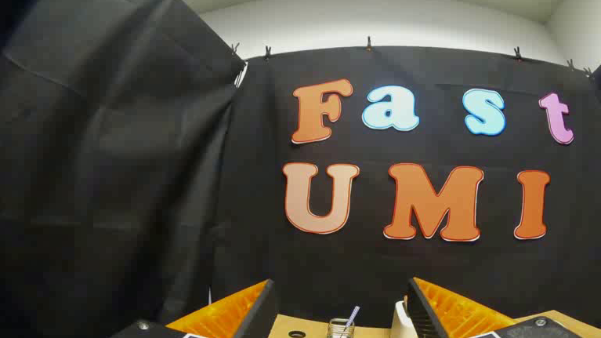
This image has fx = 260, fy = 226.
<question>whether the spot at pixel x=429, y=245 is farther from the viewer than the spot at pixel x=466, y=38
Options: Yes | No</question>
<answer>No</answer>
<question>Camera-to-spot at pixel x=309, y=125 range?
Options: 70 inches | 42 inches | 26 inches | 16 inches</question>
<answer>42 inches</answer>
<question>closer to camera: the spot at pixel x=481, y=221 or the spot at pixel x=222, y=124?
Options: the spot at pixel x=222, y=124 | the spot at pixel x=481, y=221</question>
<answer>the spot at pixel x=481, y=221</answer>
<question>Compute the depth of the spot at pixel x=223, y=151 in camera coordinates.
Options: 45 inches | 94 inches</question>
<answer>45 inches</answer>
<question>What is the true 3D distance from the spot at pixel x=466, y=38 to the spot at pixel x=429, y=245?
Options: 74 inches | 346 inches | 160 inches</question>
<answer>74 inches</answer>
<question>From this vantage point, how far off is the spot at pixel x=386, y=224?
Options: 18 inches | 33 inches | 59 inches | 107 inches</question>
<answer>33 inches</answer>
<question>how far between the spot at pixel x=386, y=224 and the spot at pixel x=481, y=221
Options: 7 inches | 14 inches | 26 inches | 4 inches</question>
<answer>14 inches</answer>
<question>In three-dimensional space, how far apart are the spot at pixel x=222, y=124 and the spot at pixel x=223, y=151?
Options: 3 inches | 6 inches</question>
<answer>6 inches</answer>
